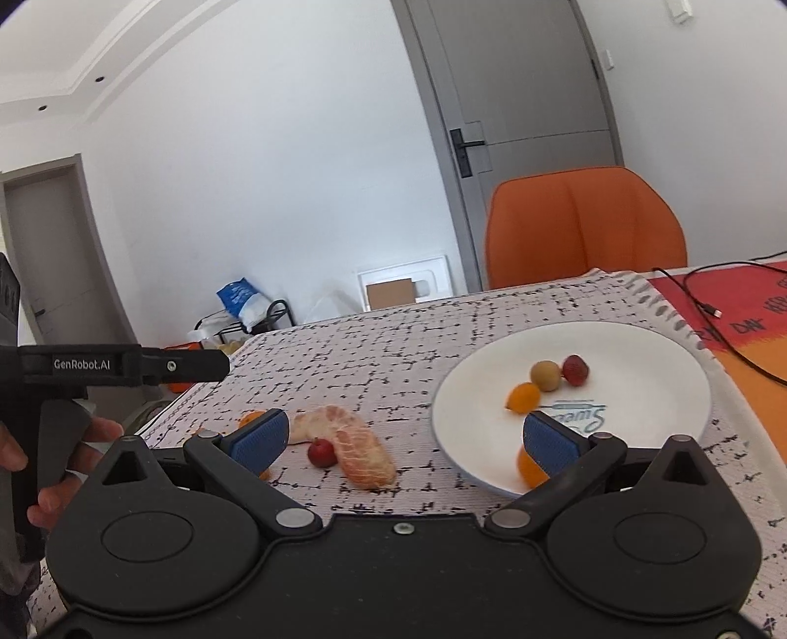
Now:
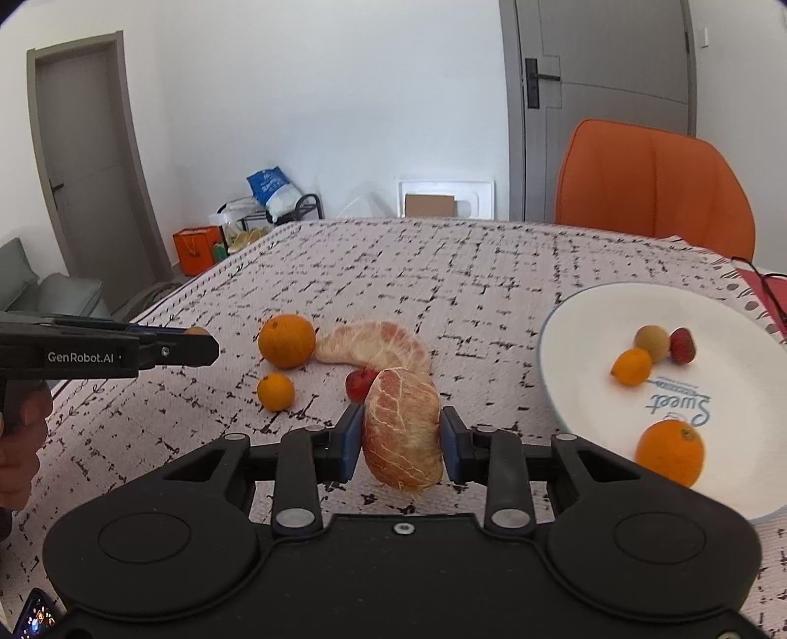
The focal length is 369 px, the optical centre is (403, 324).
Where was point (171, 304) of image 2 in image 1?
[167, 416]
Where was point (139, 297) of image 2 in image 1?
[134, 416]
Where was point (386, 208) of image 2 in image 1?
[351, 301]
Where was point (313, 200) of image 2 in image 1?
[282, 306]
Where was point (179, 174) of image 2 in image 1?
[153, 295]
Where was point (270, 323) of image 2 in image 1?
[245, 419]
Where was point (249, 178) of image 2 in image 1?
[219, 293]
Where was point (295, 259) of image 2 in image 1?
[263, 367]
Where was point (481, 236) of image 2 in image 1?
[414, 318]
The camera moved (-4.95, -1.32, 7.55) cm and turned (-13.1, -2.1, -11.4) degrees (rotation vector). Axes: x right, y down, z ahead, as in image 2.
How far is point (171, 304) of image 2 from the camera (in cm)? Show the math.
In image 1: (167, 416)
Lens distortion: too large to triangulate
Depth ≈ 37.8 cm
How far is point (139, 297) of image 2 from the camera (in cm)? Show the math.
In image 1: (134, 416)
Lens distortion: too large to triangulate
Depth ≈ 221.9 cm
